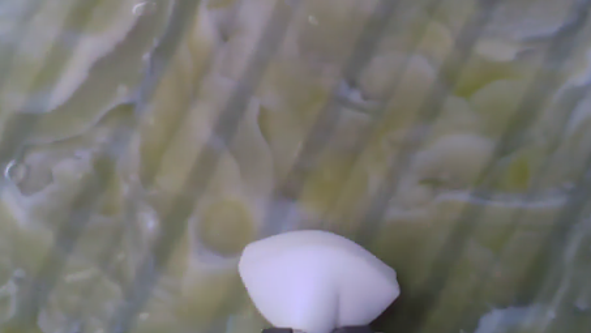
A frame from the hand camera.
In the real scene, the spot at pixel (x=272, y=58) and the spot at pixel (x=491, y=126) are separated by 11 centimetres, point to point.
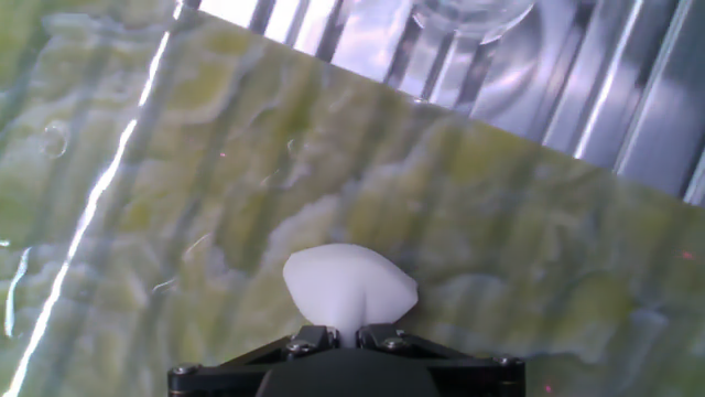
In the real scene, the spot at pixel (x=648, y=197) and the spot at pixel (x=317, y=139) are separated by 17 centimetres, point to point.
